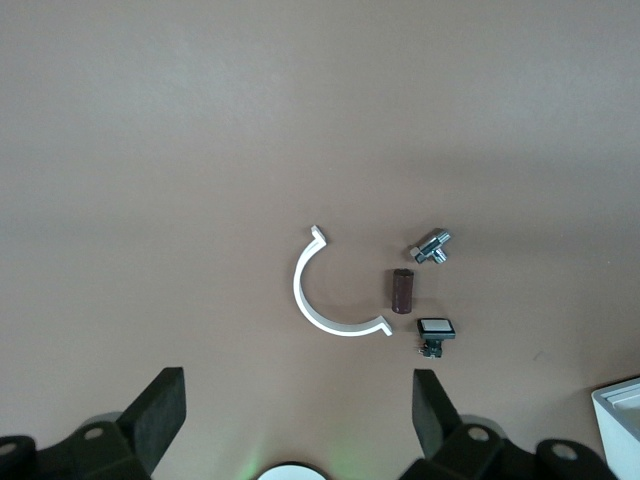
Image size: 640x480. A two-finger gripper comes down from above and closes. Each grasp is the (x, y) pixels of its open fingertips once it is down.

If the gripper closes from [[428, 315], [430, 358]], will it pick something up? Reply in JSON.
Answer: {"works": true}

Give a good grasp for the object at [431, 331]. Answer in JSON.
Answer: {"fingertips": [[405, 331], [459, 334]]}

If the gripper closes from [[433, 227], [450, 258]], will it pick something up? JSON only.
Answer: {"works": true}

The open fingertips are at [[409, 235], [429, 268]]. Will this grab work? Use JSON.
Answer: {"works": true}

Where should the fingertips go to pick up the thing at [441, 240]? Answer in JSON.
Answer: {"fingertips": [[422, 233], [444, 263]]}

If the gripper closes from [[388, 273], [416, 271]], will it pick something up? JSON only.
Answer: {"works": true}

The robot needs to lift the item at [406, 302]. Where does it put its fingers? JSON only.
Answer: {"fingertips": [[384, 289], [416, 289]]}

